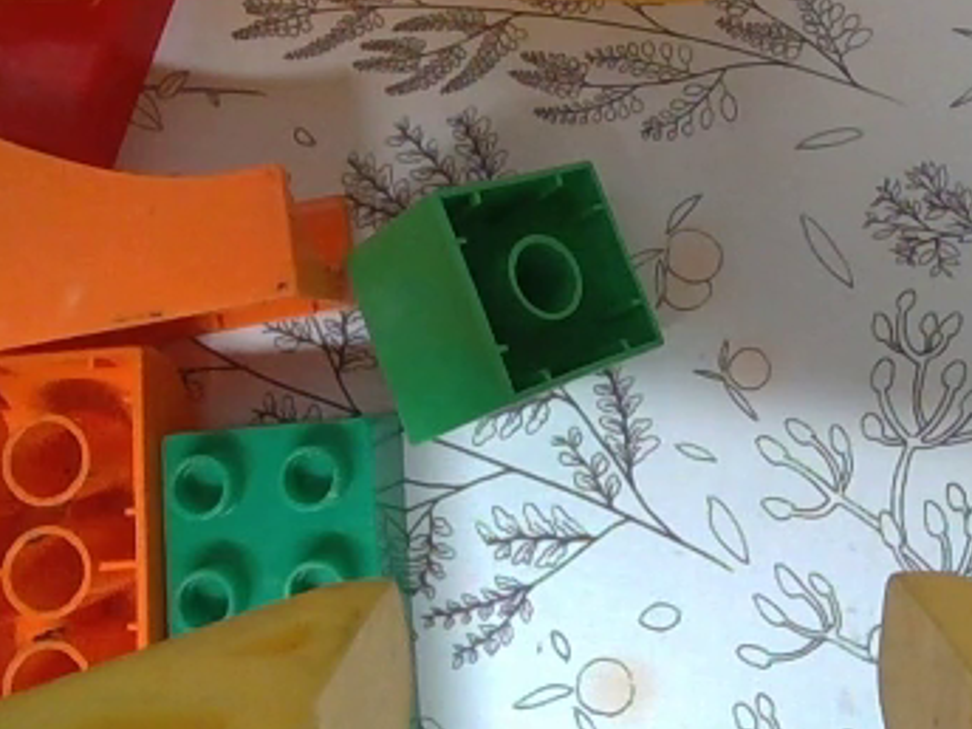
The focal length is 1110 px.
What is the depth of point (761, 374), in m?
0.179
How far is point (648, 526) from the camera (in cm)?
17.6
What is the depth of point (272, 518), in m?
0.159
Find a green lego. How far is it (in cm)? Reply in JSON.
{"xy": [495, 292], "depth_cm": 16.2}
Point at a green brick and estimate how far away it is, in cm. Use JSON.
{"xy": [275, 512], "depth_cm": 16.0}
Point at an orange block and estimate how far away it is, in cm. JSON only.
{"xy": [49, 436], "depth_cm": 16.5}
